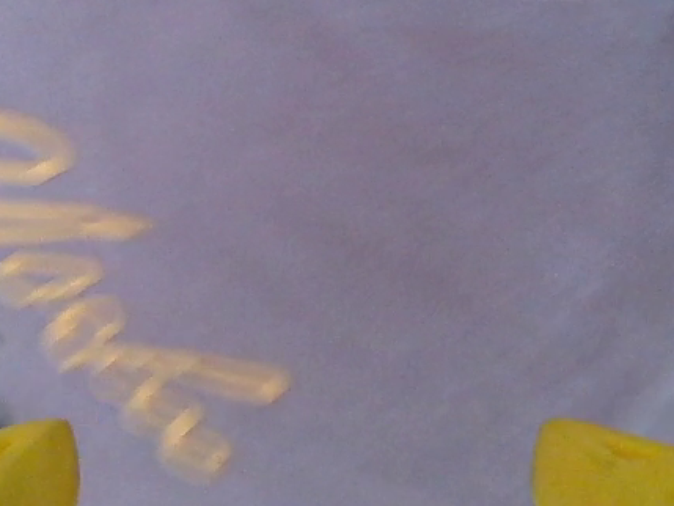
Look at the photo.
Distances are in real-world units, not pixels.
As the crow flies, the spot at <304, 318> to the spot at <450, 318> is 34 mm.
Ranking the spot at <651, 106> and the spot at <440, 442> by depth, the farther comes out as the spot at <440, 442>.
The depth of the spot at <200, 109> is 139 mm.
Measured from the camera, the spot at <304, 318> is 149 mm away.
Measured from the camera, the spot at <238, 165> is 141 mm away.
The spot at <450, 318> sits 144 mm from the camera.
